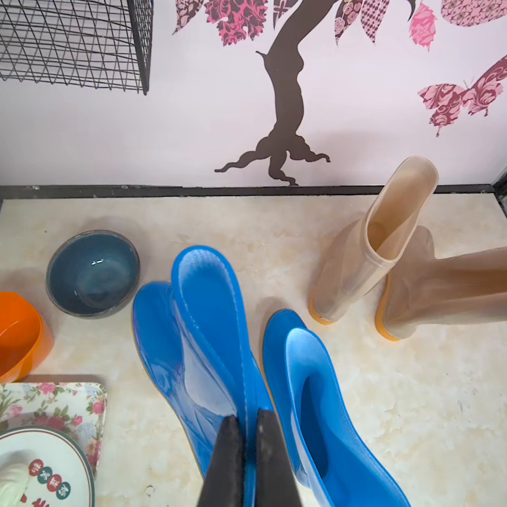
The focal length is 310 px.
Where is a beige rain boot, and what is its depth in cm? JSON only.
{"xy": [364, 251], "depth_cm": 33.7}
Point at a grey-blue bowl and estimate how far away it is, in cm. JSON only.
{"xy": [91, 281], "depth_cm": 53.0}
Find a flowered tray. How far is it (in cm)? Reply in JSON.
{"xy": [67, 407], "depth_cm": 45.9}
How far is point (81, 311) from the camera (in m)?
0.48
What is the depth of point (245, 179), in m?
0.69
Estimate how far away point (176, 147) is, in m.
0.59
